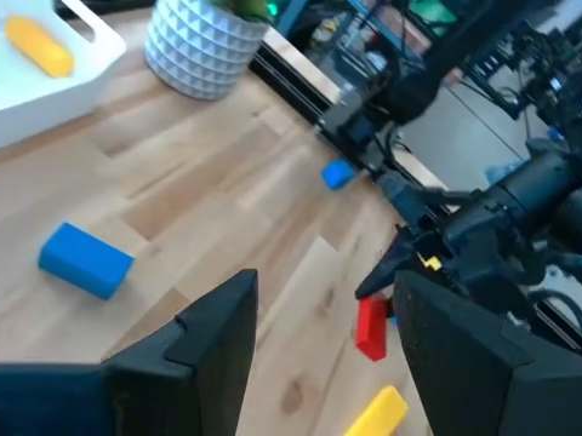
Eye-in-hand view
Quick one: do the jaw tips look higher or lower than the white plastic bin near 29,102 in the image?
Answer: Lower.
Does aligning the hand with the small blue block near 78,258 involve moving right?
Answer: Nope.
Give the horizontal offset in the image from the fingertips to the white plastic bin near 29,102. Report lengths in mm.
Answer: 235 mm to the left.
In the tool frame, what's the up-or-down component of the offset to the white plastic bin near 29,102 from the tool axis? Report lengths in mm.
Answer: 38 mm up.
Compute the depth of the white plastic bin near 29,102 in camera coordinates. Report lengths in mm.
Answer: Around 326 mm.
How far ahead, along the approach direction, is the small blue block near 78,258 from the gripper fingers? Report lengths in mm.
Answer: Around 175 mm.
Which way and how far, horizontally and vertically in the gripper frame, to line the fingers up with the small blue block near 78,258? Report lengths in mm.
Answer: 179 mm to the left; 74 mm down.
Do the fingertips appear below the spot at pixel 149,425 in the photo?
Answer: Nope.
